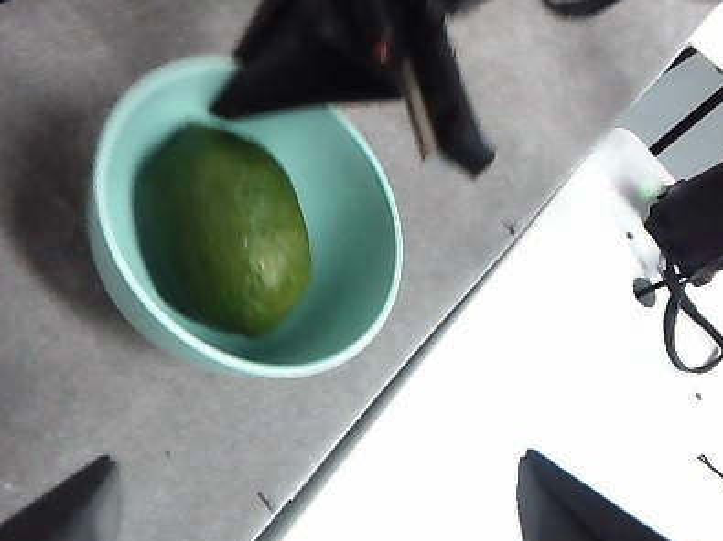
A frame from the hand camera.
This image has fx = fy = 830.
How far back from the lens is point (x=282, y=72)? Use a full sentence. Answer: Point (x=282, y=72) has a depth from the camera of 30.0 cm.
I wonder if the bowl seen at (x=354, y=229) is further away from the camera than point (x=517, y=148). Answer: No.
I'd like the distance from the camera to point (x=650, y=448). Use a full sentence. Answer: From the viewpoint of this photo, point (x=650, y=448) is 47.1 cm away.
